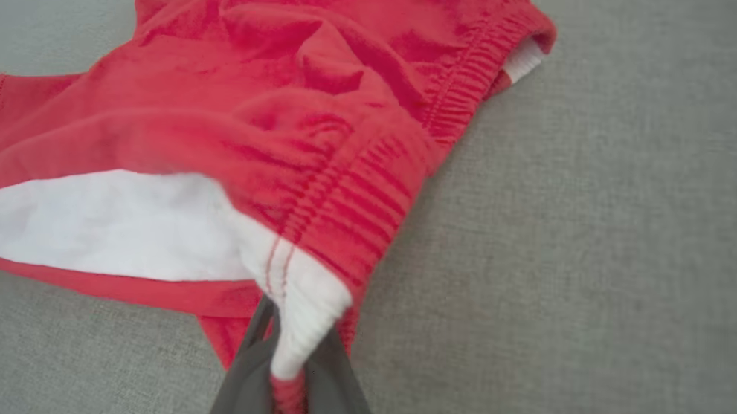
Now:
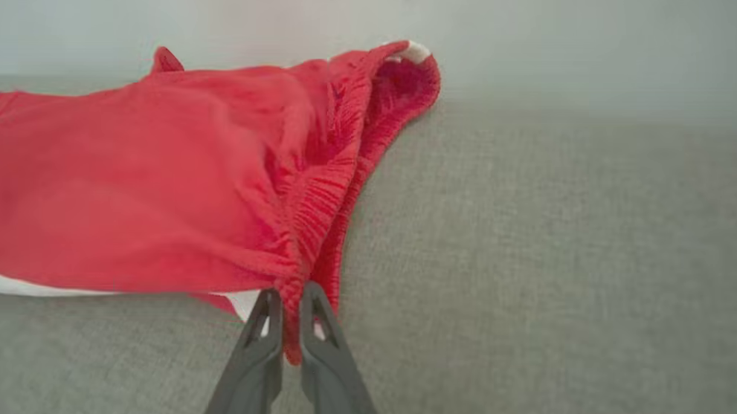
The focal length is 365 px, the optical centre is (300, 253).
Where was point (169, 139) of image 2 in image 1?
out of view
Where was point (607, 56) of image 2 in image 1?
out of view
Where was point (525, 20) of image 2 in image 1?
out of view
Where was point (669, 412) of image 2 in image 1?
[608, 25]
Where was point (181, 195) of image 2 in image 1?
out of view
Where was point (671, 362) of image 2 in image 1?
[609, 6]
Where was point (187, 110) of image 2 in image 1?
out of view
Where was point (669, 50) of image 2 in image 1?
out of view
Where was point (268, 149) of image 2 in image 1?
out of view
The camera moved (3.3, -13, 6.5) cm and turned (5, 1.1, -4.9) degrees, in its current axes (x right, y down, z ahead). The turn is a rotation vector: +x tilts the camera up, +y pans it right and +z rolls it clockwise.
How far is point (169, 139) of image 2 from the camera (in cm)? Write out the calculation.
Same point in image 1: out of view, so can't triangulate
Depth ≈ 19.7 cm
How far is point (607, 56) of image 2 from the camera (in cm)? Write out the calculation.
Same point in image 1: out of view, so can't triangulate
Depth ≈ 25.7 cm
